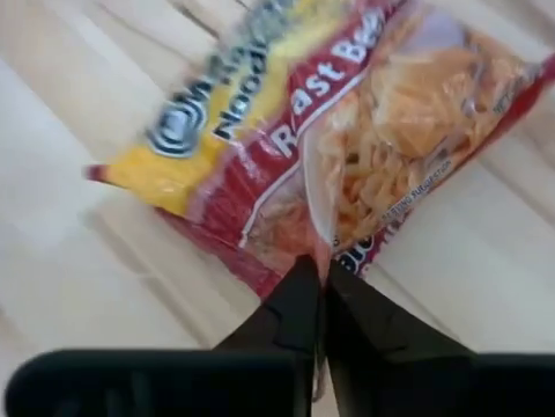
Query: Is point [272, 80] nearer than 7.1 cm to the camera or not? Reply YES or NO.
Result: NO
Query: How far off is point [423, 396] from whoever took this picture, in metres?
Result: 0.044
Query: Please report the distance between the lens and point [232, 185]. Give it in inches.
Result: 4.5
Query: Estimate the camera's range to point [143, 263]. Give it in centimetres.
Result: 15.8
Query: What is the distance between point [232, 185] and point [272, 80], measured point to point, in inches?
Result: 1.4
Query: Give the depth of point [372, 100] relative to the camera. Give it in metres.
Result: 0.112
